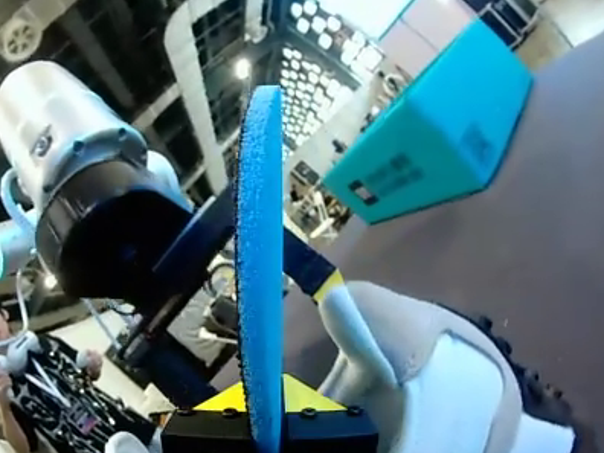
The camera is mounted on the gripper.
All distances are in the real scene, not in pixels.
Input: Tell me how far it is between pixel (217, 168) and pixel (293, 29). Roughly is fine. Answer in a sentence.
Output: The estimated distance from pixel (293, 29) to pixel (217, 168) is 3.8 m.
Input: Which of these two is further from the camera: pixel (243, 28), pixel (188, 28)? Answer in a sentence.
Output: From the camera's viewpoint, the farther of pixel (243, 28) and pixel (188, 28) is pixel (243, 28).
Input: Do you think pixel (427, 84) or pixel (293, 29) is closer to the camera? Answer in a sentence.
Output: Of pixel (293, 29) and pixel (427, 84), the one nearer the lens is pixel (427, 84).
Input: depth of pixel (321, 46)
Roughly is fine. Answer in a sentence.
Output: The distance between the lens and pixel (321, 46) is 6.1 m.
Input: Where along the depth axis is pixel (102, 75), counting from the camera? Roughly is fine. Answer in a sentence.
Output: The camera sees pixel (102, 75) at a depth of 4.5 m.
